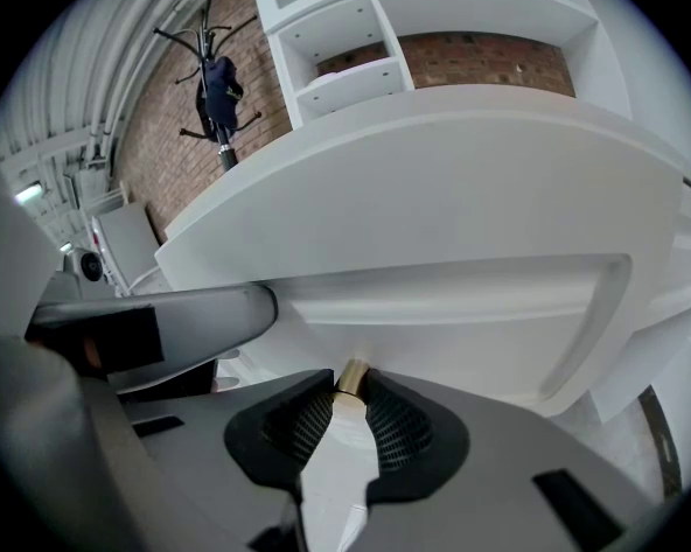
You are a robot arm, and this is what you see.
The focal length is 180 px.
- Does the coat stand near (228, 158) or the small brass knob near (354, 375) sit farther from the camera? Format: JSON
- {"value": "coat stand"}
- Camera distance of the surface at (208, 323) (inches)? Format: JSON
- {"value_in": 2}
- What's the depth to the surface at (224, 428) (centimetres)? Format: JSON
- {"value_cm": 4}
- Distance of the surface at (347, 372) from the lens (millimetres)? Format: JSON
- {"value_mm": 98}
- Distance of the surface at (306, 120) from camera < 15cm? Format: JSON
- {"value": false}
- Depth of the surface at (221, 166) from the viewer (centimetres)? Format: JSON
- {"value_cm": 81}
